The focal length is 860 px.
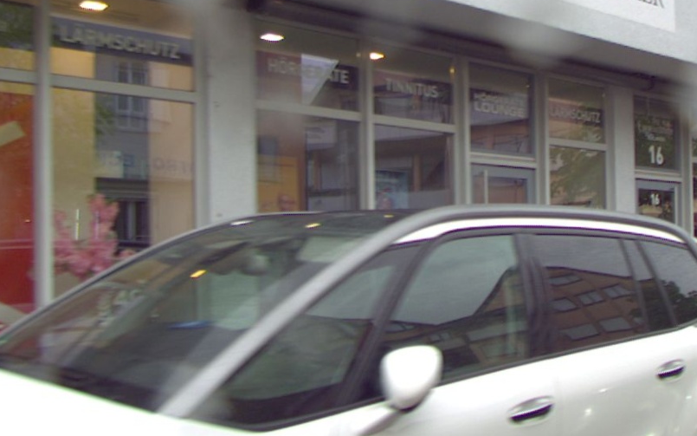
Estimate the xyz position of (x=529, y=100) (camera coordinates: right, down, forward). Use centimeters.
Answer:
(186, -116, 874)

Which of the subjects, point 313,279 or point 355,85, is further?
point 355,85

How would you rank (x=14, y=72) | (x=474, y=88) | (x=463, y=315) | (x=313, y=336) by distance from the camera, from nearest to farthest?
(x=463, y=315), (x=313, y=336), (x=14, y=72), (x=474, y=88)

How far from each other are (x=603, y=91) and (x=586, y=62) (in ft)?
3.95

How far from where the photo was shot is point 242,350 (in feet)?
13.6

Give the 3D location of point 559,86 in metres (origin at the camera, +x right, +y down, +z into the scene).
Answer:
(2.49, -1.48, 10.07)

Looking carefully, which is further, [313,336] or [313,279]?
[313,336]

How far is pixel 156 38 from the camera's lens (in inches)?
249

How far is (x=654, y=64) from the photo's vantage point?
9.11 meters

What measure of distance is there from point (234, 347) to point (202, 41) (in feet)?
10.2

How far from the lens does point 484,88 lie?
8.31m

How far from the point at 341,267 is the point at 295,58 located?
19.3 ft

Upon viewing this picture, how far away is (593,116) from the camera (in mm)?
9439

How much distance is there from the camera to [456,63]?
8108mm

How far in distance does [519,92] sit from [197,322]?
6058 mm

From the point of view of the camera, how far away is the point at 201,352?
392cm

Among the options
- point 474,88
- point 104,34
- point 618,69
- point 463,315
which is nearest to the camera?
point 463,315

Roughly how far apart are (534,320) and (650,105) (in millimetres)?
9078

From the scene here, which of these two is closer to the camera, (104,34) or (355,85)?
(104,34)

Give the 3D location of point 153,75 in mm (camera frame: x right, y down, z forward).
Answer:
(-1607, -1133, 7264)

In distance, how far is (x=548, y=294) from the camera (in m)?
3.23

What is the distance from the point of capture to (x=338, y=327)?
4.04m

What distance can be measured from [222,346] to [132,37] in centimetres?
295
